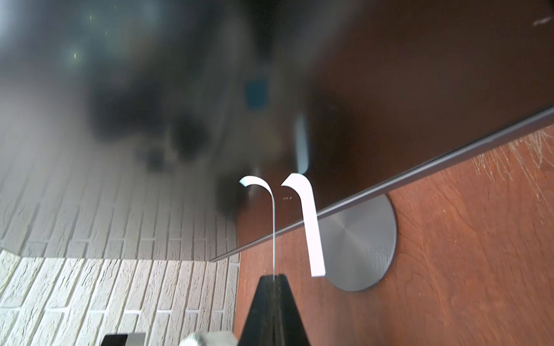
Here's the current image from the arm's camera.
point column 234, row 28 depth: 0.079 m
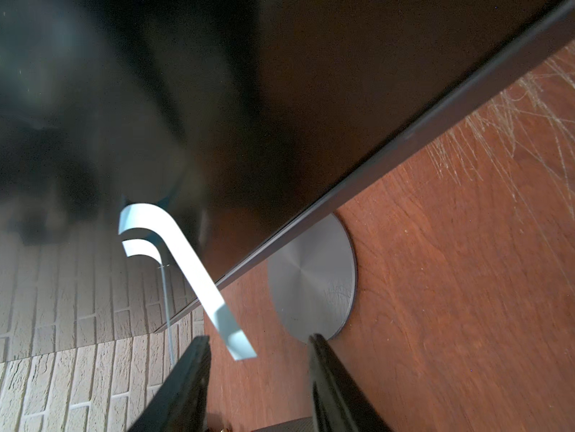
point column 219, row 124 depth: 0.072 m
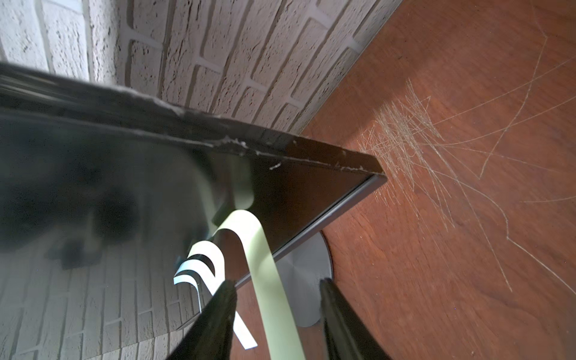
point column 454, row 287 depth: 0.212 m
